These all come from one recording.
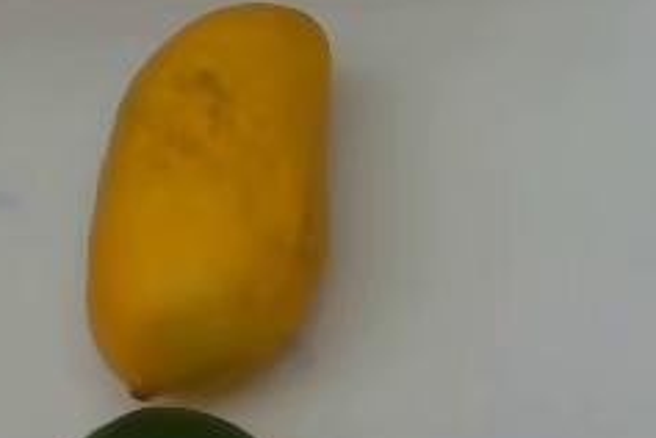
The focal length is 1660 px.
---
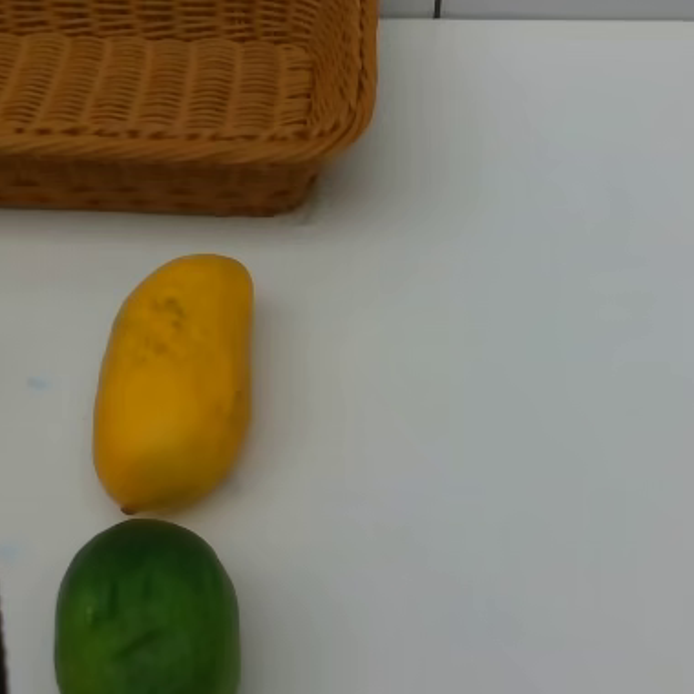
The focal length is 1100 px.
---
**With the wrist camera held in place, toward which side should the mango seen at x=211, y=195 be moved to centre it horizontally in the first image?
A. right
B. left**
A

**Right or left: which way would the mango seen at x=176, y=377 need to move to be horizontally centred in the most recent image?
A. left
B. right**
B

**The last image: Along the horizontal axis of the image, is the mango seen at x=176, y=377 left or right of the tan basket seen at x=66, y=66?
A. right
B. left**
A

